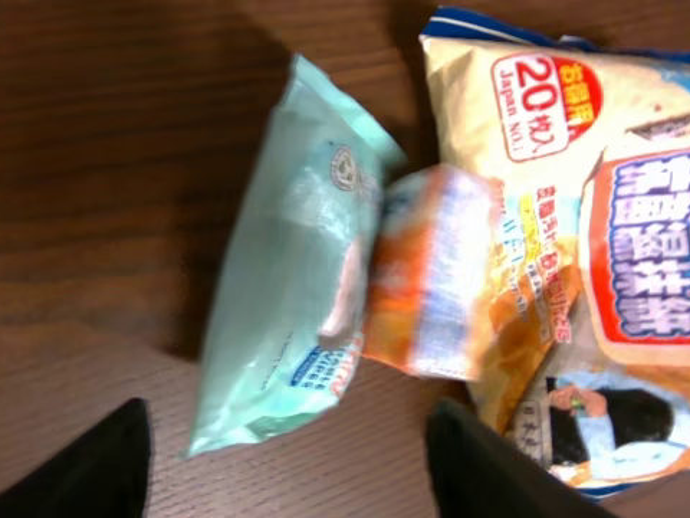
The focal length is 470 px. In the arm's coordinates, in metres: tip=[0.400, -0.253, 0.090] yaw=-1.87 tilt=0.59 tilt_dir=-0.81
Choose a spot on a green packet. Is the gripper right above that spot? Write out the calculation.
Green packet: at (283, 337)
Going straight down, the gripper lands at: (229, 376)
Gap right in the image ≈ 0.017 m
Gap up in the image ≈ 0.013 m
Image right, in the arm's axes = (cos(yaw), sin(yaw)) = (cos(-1.87), sin(-1.87)) = (-0.295, -0.956)
Image up, in the arm's axes = (-sin(yaw), cos(yaw)) = (0.956, -0.295)
Move = gap right × image right + gap up × image up = 0.017 × (-0.295, -0.956) + 0.013 × (0.956, -0.295) = (0.007, -0.020) m
Goal = tip + move = (0.400, -0.253) + (0.007, -0.020) = (0.407, -0.273) m
Distance to move = √(0.007² + (-0.020)²) = 0.021 m
Lined up (within 0.02 m)? 0.021 ≥ 0.02, so no
